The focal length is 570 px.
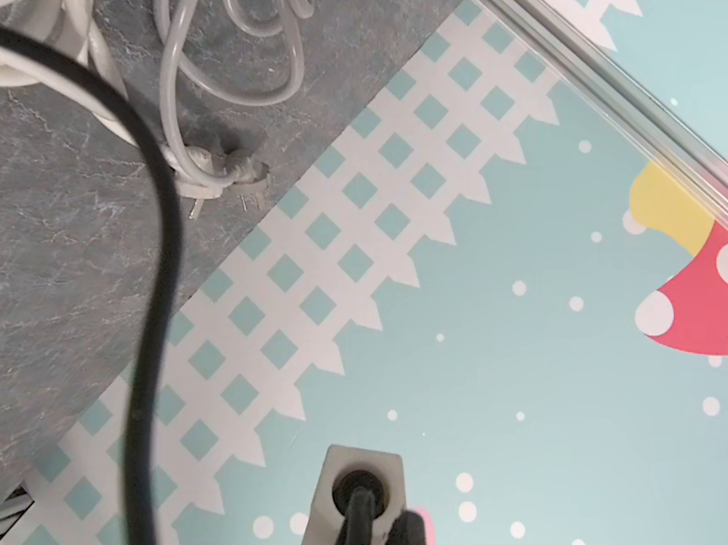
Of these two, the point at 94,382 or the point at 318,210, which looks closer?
the point at 94,382

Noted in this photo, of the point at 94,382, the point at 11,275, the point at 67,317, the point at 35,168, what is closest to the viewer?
the point at 35,168

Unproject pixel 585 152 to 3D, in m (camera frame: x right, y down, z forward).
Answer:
(0.259, -0.131, 0.648)

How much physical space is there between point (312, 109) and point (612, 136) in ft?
1.214

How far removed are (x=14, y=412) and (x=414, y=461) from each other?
36.3cm

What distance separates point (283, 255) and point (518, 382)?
289mm

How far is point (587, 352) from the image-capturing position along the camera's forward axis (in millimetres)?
605

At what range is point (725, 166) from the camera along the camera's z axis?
0.607m

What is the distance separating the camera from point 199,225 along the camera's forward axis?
46.7 cm

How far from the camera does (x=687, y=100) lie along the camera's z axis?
1.945ft

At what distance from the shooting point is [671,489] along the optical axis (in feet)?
1.888

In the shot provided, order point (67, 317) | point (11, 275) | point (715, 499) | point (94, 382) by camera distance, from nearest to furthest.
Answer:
point (11, 275)
point (67, 317)
point (94, 382)
point (715, 499)

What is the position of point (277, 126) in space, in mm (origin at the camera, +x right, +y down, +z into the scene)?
(-68, -110, 459)

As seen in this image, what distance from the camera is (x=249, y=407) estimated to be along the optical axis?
0.607m

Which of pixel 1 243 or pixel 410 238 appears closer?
pixel 1 243

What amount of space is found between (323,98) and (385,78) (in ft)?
0.374

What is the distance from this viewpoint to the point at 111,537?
589 mm

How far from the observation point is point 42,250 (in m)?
0.329

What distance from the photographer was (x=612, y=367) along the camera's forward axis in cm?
60.1

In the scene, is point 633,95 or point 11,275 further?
point 633,95

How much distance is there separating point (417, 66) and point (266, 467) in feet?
1.514

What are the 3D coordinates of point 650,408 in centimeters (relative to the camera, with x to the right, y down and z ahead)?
(30.9, 13.6, 59.1)

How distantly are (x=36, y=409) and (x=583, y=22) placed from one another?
64.7 centimetres
